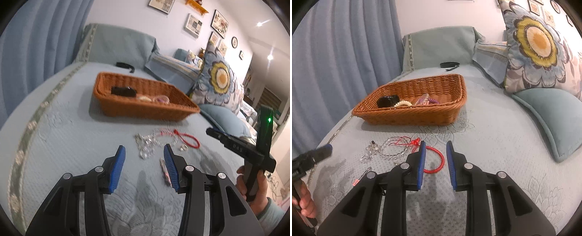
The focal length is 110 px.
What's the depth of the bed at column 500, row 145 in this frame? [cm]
roughly 17.1 cm
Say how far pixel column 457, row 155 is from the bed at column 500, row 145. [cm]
roughly 12.4 cm
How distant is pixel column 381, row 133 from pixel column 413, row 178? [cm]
roughly 21.1 cm
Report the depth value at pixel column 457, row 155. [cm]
roughly 9.4 cm
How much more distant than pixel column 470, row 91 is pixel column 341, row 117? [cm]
roughly 10.7 cm
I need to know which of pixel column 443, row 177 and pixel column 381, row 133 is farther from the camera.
pixel column 381, row 133
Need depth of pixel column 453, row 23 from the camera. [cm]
roughly 92.0 cm
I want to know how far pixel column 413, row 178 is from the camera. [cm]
roughly 6.7 cm
